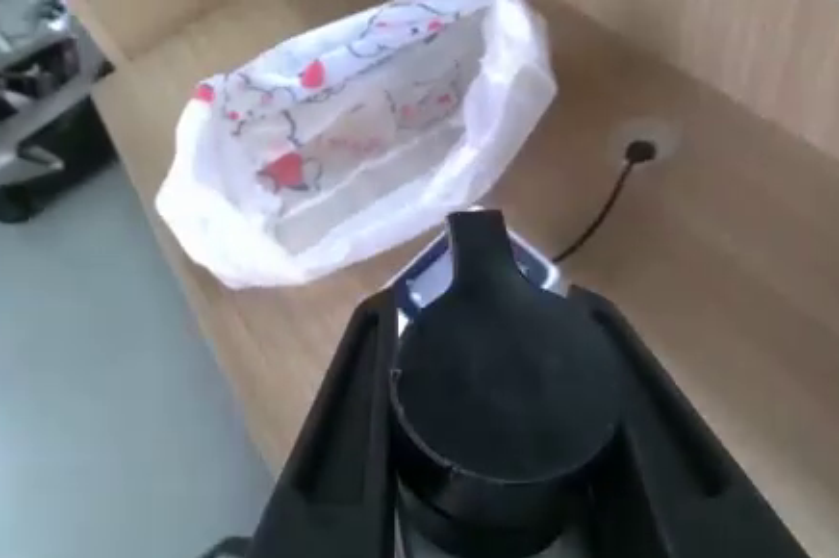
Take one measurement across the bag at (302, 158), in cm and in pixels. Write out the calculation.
Real span ≈ 34.3 cm
Endpoints: (163, 214), (547, 61)
Span in the image = √((547 - 163)² + (214 - 61)²) = 413 px
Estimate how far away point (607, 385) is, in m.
0.085
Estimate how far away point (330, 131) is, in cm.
58.8
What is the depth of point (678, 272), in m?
0.458
